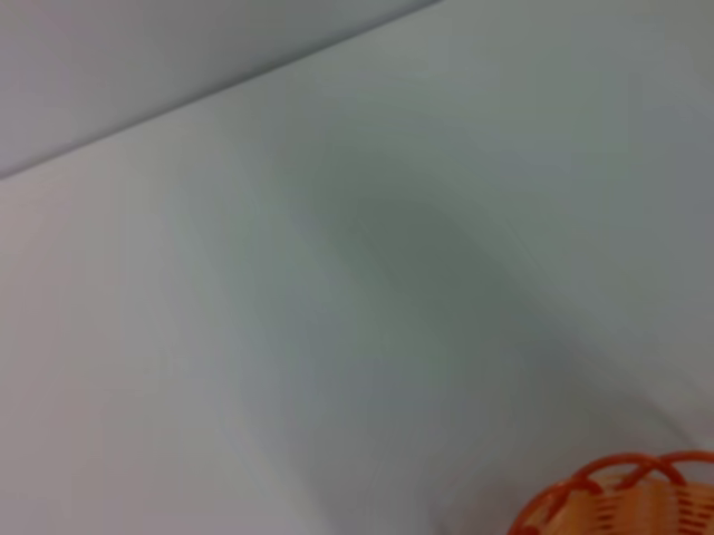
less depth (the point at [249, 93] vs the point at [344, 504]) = point at [344, 504]
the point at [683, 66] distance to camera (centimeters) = 41.2
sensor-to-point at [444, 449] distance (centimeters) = 27.0
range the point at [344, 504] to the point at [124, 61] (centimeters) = 21.5
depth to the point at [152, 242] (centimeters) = 30.4
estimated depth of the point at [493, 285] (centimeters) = 30.9
